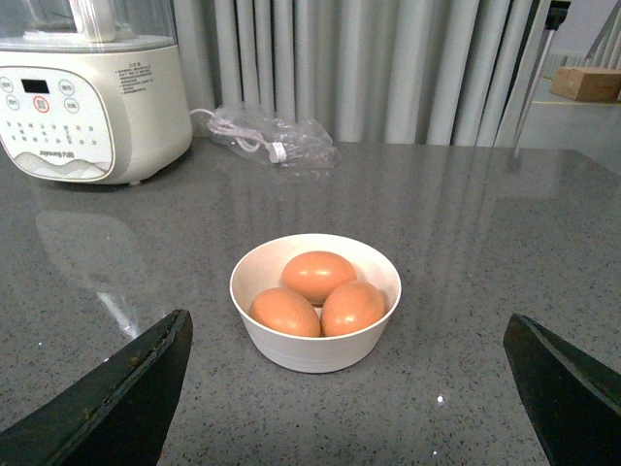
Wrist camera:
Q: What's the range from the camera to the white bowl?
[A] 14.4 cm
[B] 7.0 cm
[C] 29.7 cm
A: C
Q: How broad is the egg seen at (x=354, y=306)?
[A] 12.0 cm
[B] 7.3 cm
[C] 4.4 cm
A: C
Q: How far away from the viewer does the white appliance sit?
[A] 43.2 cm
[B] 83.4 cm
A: A
